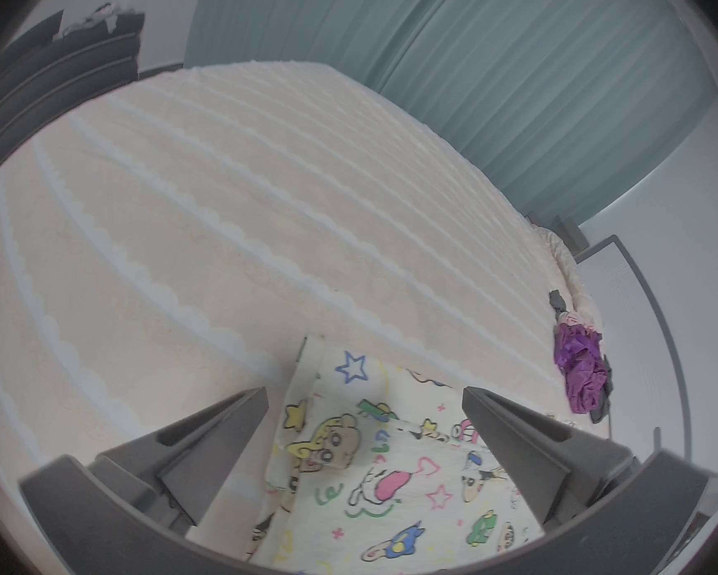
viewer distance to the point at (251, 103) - 28.4 centimetres.
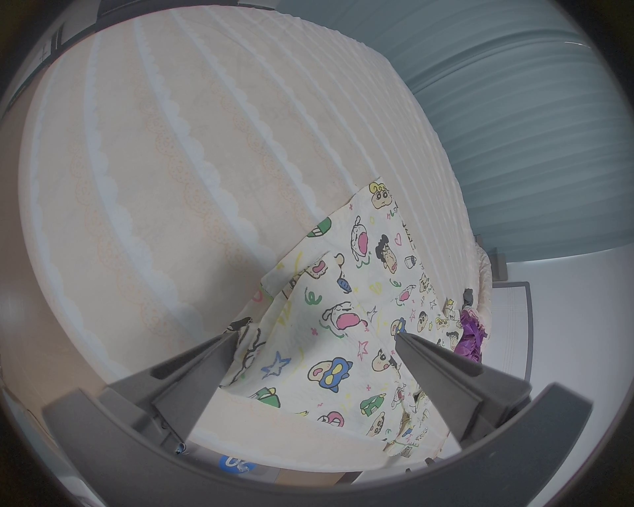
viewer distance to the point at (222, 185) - 12.7 centimetres.
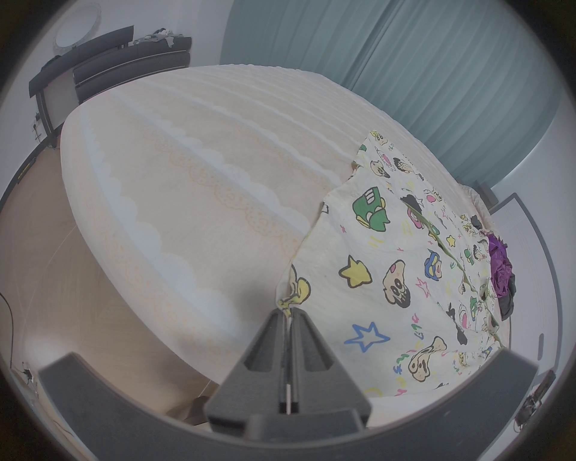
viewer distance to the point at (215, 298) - 7.5 centimetres.
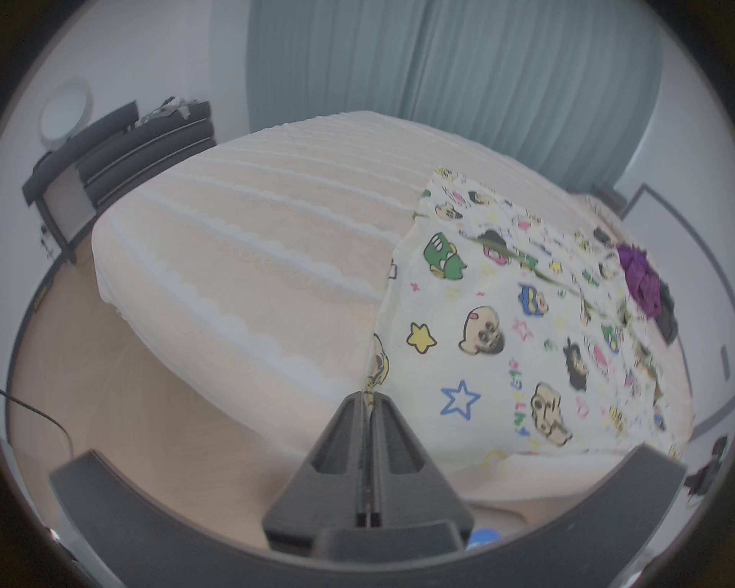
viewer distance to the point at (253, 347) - 12.0 centimetres.
